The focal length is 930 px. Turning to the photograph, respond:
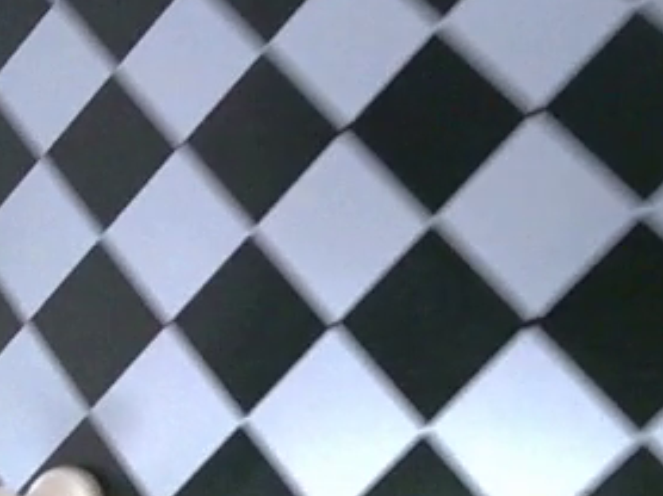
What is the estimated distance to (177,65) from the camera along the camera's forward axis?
0.791 ft

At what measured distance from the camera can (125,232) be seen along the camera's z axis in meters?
0.240

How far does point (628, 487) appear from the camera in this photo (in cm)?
17.9

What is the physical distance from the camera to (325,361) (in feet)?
0.692

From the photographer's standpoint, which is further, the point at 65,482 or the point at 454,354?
the point at 65,482

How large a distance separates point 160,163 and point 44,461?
3.21 inches

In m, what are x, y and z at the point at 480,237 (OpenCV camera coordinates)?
(0.032, -0.002, 0.199)

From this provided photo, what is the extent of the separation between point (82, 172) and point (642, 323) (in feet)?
0.485

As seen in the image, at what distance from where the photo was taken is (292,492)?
0.210 meters

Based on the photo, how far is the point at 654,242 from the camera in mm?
184

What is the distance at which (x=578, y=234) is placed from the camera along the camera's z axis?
7.49 inches

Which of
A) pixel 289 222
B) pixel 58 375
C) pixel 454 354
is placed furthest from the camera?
pixel 58 375

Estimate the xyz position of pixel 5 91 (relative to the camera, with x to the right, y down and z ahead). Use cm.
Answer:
(-9.1, -4.4, 26.5)

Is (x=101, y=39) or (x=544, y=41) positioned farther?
(x=101, y=39)

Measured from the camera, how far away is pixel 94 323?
240 millimetres

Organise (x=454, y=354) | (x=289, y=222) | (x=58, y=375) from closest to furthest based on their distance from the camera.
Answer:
(x=454, y=354), (x=289, y=222), (x=58, y=375)

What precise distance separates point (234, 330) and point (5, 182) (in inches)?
3.35

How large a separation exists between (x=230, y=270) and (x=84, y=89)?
70mm

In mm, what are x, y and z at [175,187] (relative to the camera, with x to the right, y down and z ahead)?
(-39, -15, 236)

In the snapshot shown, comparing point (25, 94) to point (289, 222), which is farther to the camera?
point (25, 94)

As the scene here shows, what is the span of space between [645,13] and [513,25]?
0.028 metres

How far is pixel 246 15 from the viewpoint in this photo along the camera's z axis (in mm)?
234

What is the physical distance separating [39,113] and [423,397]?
13.4 cm
